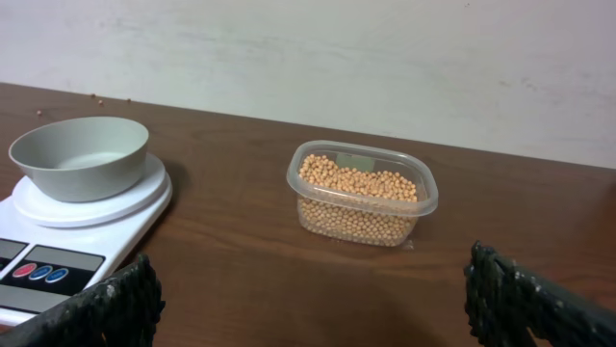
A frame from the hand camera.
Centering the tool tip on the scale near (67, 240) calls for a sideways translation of 21.8 cm left.
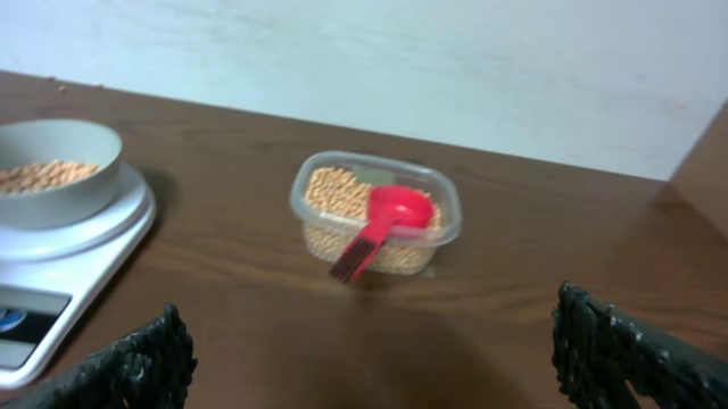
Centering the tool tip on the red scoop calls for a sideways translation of 3.3 cm right.
